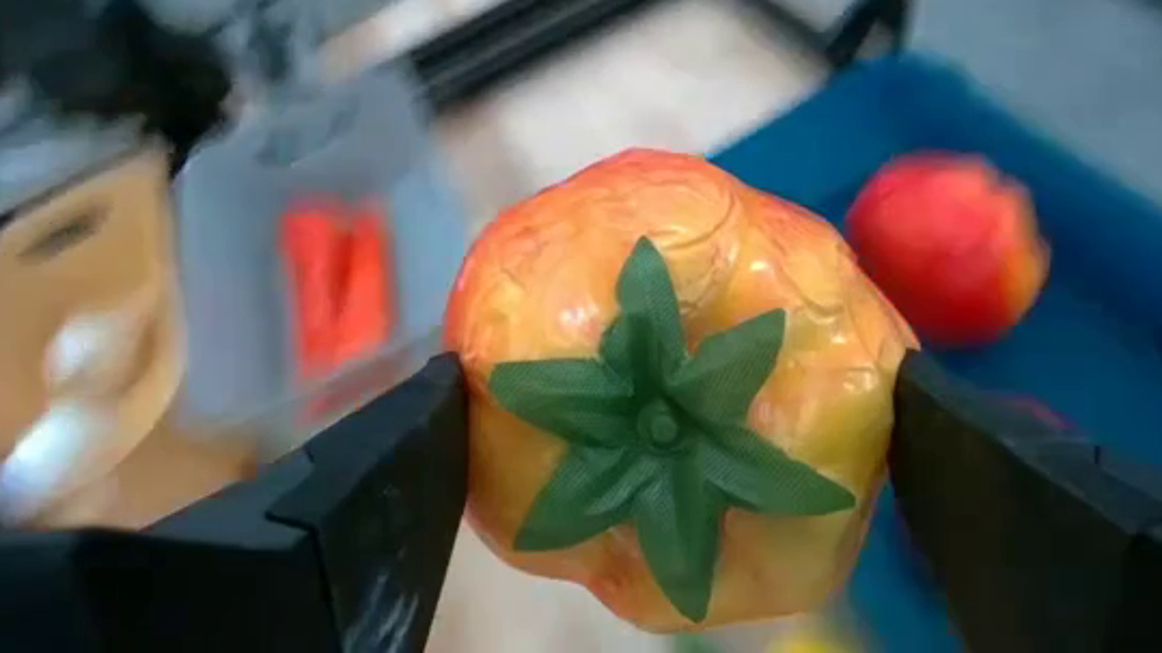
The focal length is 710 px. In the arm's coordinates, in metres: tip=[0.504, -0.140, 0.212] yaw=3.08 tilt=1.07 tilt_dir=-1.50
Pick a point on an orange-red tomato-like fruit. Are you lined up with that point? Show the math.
Orange-red tomato-like fruit: at (665, 395)
Spot straight below the gripper: (680, 389)
Error right in the picture ≈ -0.001 m
Error up in the picture ≈ -0.007 m
Picture right, in the arm's axes = (cos(yaw), sin(yaw)) = (cos(3.08), sin(3.08)) = (-0.998, 0.062)
Picture up, in the arm's axes = (-sin(yaw), cos(yaw)) = (-0.062, -0.998)
Move = error right * picture right + error up * picture up = -0.001 * (-0.998, 0.062) + (-0.007) * (-0.062, -0.998) = (0.001, 0.007) m
Goal = tip + move = (0.504, -0.140) + (0.001, 0.007) = (0.505, -0.133) m
Length of the move = sqrt(0.001^2 + 0.007^2) = 0.007 m
Lined up (within 0.02 m)? 0.007 < 0.02, so yes
